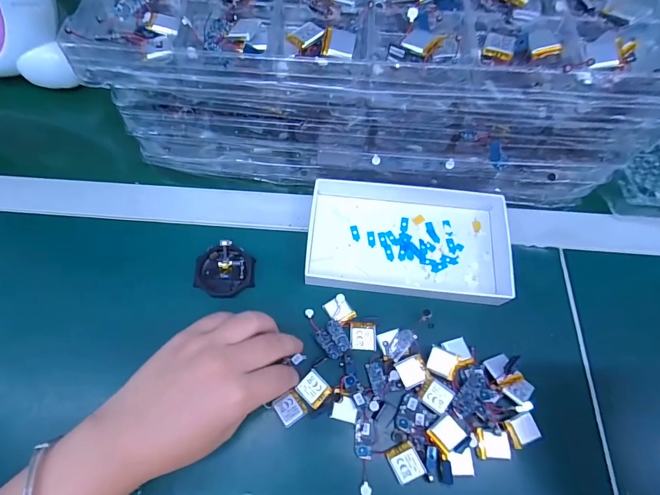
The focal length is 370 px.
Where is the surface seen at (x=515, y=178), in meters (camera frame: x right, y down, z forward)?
(0.170, -0.065, 0.361)

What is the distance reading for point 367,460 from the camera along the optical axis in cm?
28.1

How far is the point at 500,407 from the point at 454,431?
47 mm

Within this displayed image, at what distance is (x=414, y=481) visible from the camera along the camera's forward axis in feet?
0.906

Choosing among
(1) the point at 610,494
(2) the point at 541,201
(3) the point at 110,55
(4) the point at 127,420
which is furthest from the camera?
(2) the point at 541,201

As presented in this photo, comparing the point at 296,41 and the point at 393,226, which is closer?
the point at 296,41

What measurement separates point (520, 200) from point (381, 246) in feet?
0.491

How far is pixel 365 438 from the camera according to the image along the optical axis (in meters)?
0.287

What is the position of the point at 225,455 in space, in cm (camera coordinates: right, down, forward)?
(-8.1, 15.9, 27.6)

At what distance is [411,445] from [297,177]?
0.831 feet

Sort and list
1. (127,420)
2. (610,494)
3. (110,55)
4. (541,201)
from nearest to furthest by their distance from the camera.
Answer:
(127,420) < (110,55) < (610,494) < (541,201)

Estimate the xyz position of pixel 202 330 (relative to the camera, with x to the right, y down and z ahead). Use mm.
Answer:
(-89, 57, 249)

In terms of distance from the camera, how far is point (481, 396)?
0.300 m

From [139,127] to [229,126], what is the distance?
0.085m

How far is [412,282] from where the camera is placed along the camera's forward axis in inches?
13.48

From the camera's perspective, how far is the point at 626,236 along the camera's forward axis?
0.383 metres

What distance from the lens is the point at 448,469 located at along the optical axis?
28.0 centimetres

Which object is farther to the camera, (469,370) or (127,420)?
(469,370)

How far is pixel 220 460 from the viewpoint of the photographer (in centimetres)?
27.5

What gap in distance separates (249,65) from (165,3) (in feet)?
0.300

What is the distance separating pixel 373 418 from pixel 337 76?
26.2 cm

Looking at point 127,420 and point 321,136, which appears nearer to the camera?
point 127,420

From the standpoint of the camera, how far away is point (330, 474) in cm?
27.8
